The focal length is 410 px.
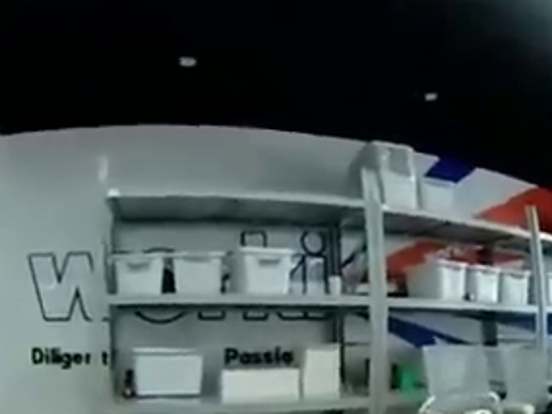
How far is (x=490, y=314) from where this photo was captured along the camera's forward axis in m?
3.107

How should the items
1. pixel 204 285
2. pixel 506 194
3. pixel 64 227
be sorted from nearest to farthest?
pixel 204 285 → pixel 64 227 → pixel 506 194

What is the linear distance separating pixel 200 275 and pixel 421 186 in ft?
5.195

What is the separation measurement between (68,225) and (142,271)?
0.836 metres

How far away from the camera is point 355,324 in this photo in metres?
2.757

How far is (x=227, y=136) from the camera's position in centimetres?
309.5

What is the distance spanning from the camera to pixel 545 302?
8.558ft

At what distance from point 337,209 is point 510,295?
1.458 m

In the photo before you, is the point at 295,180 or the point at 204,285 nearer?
the point at 204,285

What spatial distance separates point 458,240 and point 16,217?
3.331 metres

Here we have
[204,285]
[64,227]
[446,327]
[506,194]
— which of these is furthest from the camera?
[506,194]

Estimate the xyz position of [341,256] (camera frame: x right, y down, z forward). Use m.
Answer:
(0.472, 0.336, 2.915)

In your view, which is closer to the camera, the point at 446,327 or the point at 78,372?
the point at 78,372

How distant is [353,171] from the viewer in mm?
2920

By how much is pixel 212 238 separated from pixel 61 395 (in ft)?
4.813

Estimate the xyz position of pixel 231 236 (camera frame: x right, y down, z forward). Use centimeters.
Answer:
(-30.2, 20.6, 279.4)

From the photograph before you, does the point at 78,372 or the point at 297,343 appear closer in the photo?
the point at 78,372

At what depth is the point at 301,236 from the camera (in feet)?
9.615

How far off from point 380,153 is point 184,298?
153.2cm

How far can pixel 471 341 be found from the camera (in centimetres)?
309.8

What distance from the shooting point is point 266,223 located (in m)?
2.855

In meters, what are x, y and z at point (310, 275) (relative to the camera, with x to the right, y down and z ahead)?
(0.247, 0.474, 2.863)

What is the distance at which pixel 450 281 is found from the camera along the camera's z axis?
2505 millimetres
